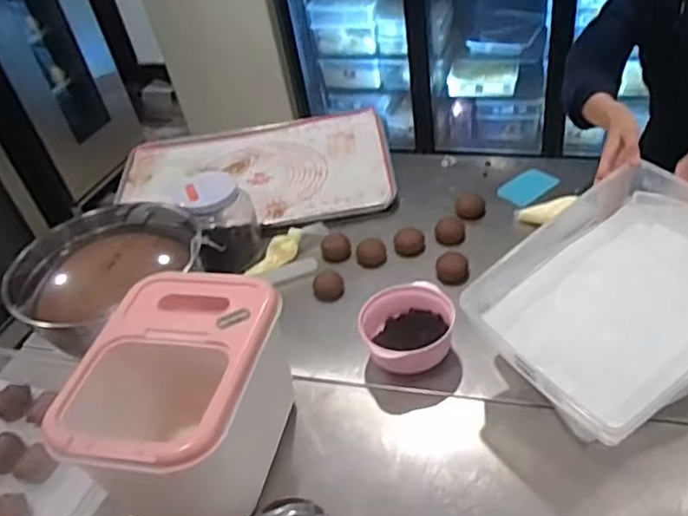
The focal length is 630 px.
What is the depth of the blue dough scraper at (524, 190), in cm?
128.7
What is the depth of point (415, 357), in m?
0.947
